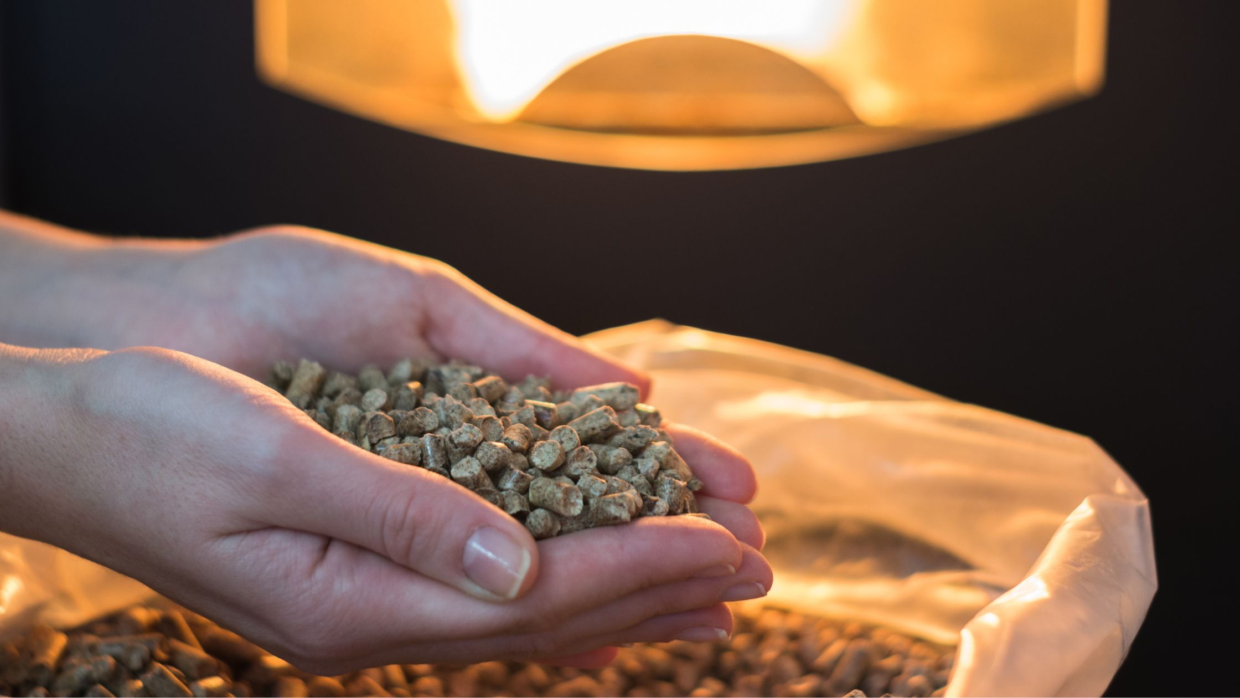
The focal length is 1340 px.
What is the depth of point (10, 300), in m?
0.38
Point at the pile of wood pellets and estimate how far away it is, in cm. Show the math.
Location: (506, 437)
Edges: (268, 381), (699, 486)
Apparent span = √((699 - 268)² + (486 - 381)²) = 444 px
Actual span ≈ 10.2 cm
Distance from the camera = focal length · actual span / apparent span = 1340 · 10.2 / 444 = 30.8 cm
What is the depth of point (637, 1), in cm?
38.6
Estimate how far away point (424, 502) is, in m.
0.25
